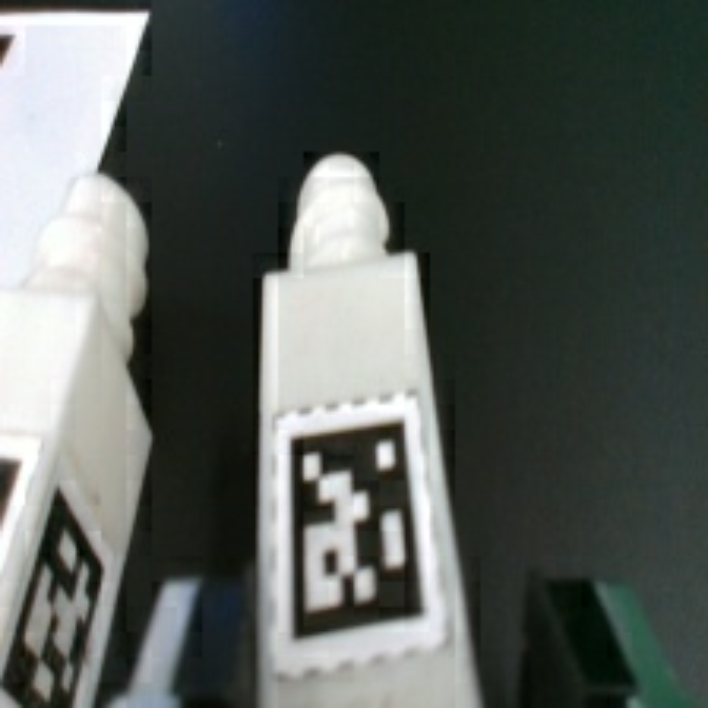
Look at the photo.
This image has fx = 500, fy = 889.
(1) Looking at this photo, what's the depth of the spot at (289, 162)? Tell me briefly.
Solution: The depth of the spot at (289, 162) is 15.7 cm.
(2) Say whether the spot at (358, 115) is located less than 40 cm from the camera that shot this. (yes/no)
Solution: Yes
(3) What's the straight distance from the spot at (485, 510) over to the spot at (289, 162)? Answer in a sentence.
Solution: The distance separating the spot at (485, 510) and the spot at (289, 162) is roughly 8.6 cm.
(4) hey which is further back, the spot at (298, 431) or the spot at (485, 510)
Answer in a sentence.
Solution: Between the spot at (298, 431) and the spot at (485, 510), the object deeper in the scene is the spot at (485, 510).
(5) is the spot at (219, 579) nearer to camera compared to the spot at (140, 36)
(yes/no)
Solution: Yes
